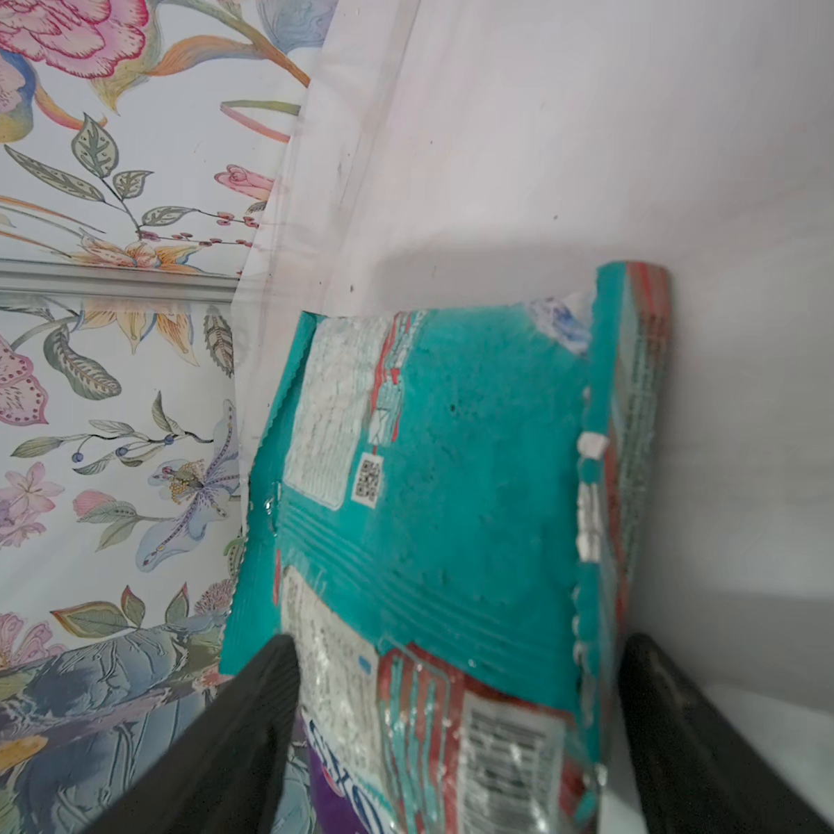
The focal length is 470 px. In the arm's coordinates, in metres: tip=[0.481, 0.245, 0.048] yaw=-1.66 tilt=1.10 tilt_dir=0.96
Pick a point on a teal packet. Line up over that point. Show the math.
Teal packet: pixel (452, 467)
Where the gripper would land: (451, 660)
Offset right in the picture ≈ -0.004 m
Offset up in the picture ≈ 0.036 m
Picture right, in the arm's axes = (cos(yaw), sin(yaw)) = (cos(-1.66), sin(-1.66)) = (-0.089, -0.996)
Picture up, in the arm's axes = (-sin(yaw), cos(yaw)) = (0.996, -0.089)
Move = offset right × picture right + offset up × picture up = -0.004 × (-0.089, -0.996) + 0.036 × (0.996, -0.089) = (0.036, 0.001) m
Target = tip + move = (0.481, 0.245) + (0.036, 0.001) = (0.517, 0.246) m
Distance to move = √(0.036² + 0.001²) = 0.036 m
Already lined up (within 0.02 m)? 0.036 ≥ 0.02, so no
